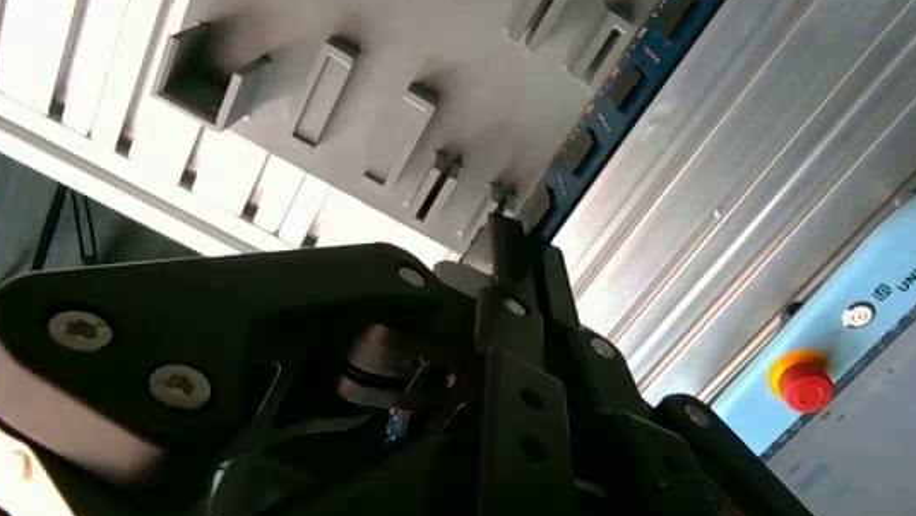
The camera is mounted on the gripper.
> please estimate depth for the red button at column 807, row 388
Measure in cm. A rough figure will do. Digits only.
39
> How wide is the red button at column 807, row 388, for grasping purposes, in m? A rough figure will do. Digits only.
0.03
